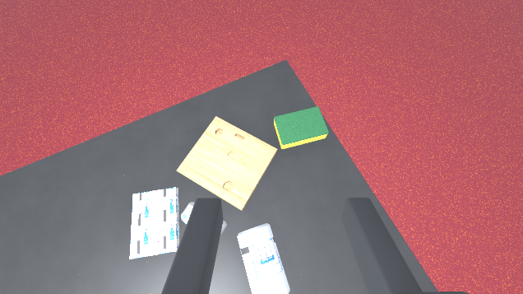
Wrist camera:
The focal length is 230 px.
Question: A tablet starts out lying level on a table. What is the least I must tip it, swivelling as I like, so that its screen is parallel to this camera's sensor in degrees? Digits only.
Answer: 19

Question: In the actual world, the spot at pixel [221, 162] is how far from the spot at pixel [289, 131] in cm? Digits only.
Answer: 16.9

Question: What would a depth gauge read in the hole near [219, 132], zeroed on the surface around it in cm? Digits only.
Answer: 1.2

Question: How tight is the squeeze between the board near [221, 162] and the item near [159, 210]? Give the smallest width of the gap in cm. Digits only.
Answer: 2.9

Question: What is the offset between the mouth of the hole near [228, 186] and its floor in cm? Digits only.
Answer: 1.0

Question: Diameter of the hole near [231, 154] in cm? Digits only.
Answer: 1.6

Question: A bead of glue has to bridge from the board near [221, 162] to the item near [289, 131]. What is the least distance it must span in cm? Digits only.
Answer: 1.1

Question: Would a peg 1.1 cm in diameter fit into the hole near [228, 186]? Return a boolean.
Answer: true

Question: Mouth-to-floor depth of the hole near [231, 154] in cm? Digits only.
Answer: 0.4

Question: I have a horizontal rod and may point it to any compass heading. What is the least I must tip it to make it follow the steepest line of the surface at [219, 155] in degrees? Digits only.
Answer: 0

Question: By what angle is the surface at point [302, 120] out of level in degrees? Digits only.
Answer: 0

